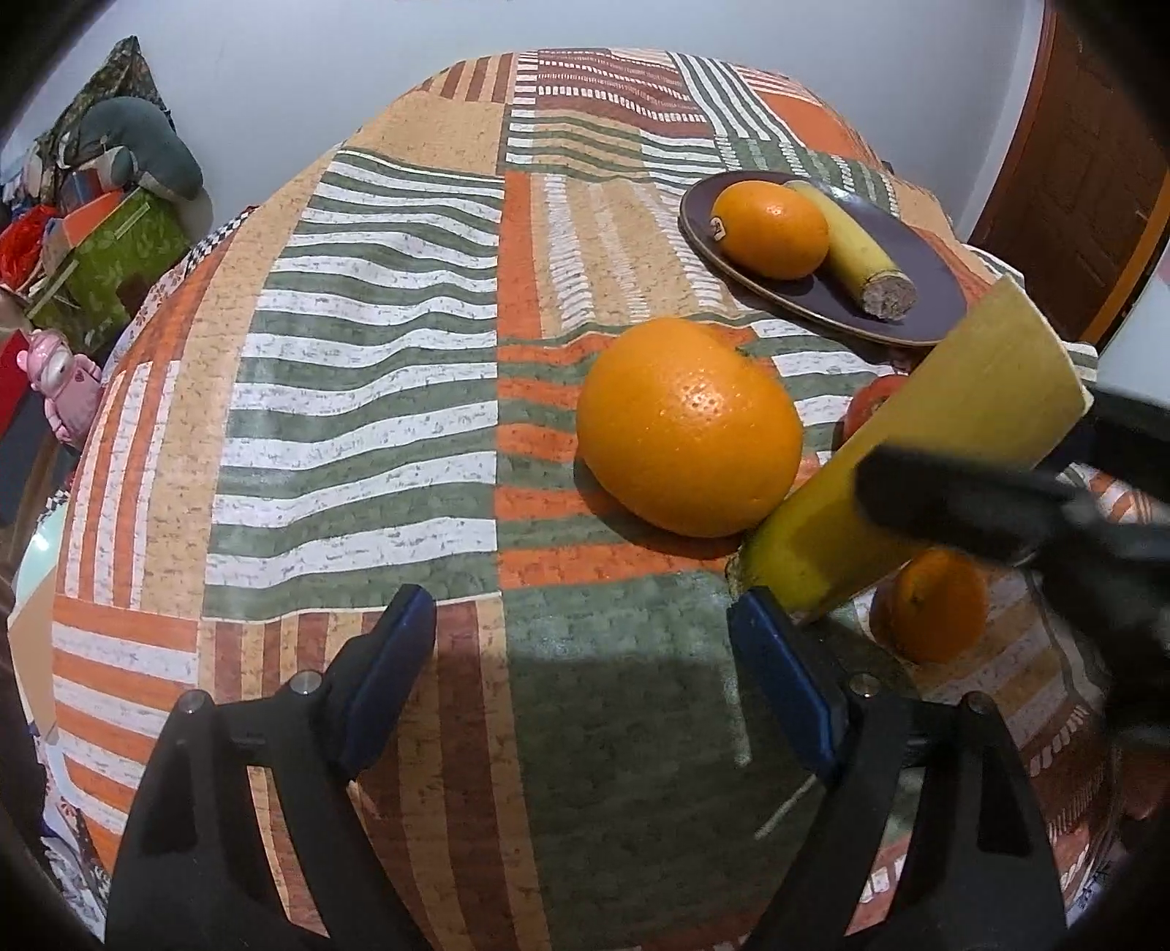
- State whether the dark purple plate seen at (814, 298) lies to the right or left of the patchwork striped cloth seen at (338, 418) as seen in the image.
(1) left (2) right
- (2) right
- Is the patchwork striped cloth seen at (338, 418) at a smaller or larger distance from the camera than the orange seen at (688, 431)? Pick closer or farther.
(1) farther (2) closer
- (1) farther
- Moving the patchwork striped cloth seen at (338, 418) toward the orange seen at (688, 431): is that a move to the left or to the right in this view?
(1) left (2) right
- (2) right
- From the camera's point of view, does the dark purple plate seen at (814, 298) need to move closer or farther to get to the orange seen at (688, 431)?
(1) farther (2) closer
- (2) closer
